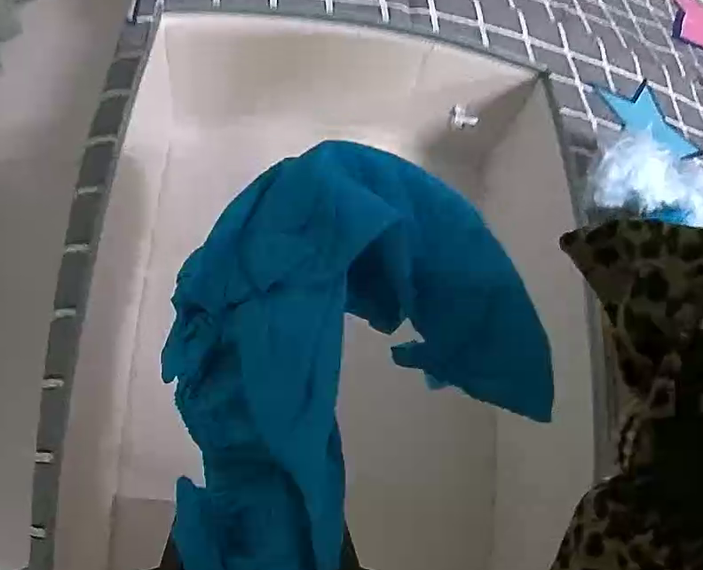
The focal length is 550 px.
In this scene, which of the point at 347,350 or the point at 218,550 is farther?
the point at 347,350

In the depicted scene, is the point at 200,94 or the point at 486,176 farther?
the point at 486,176

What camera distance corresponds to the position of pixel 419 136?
13.03 inches

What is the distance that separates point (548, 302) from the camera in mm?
251

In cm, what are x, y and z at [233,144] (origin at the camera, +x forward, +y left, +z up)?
(31.5, 6.8, 8.6)

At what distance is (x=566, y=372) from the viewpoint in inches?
8.85

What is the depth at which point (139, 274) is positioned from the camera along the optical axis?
256 mm

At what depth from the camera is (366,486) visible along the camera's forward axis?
0.839 ft

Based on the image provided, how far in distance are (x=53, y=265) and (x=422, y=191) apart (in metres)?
0.878

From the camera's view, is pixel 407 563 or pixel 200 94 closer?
pixel 407 563

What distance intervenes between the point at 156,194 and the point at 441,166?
17.4 centimetres

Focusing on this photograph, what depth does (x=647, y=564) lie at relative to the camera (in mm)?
104

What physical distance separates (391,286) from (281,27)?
209 mm

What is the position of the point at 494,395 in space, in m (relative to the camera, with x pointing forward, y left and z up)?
(0.100, -0.028, -0.020)

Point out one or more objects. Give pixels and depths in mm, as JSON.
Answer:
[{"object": "teal cloth", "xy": [315, 357], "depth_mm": 85}, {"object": "open white box", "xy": [448, 74], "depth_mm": 280}]

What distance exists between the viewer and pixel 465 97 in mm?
295

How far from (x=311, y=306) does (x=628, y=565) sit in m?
0.101

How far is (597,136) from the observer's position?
0.395m
